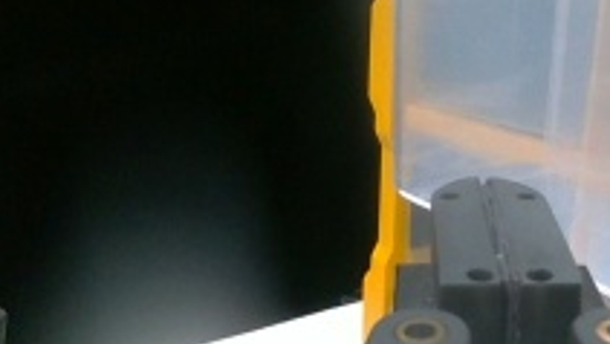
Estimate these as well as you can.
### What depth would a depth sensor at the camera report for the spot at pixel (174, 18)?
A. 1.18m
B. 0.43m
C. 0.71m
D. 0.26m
A. 1.18m

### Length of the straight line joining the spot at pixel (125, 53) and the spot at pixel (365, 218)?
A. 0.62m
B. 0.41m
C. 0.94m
A. 0.62m

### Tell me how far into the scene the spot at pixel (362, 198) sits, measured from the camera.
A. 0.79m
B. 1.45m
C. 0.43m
B. 1.45m

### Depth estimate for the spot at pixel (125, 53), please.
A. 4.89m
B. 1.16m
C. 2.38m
B. 1.16m

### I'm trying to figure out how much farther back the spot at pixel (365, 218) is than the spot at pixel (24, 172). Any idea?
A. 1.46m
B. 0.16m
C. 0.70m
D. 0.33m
D. 0.33m

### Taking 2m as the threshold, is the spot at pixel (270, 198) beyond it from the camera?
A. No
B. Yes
A. No

